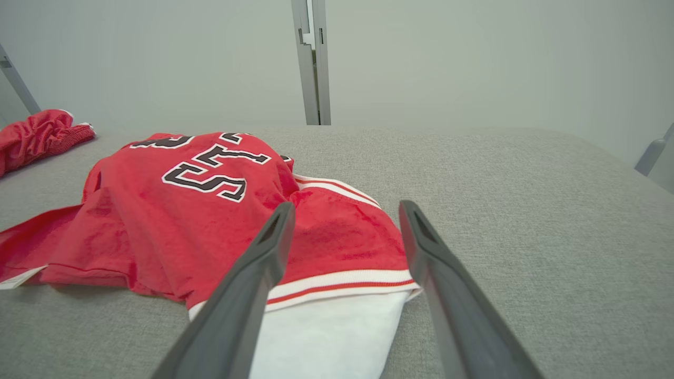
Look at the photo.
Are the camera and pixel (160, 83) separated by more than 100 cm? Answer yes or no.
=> No.
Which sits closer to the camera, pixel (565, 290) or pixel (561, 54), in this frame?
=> pixel (565, 290)
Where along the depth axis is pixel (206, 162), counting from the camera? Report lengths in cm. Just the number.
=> 22.3
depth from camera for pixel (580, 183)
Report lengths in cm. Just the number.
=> 29.7
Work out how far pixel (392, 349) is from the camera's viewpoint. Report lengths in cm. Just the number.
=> 16.7
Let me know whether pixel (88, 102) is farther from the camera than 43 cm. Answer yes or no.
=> Yes.
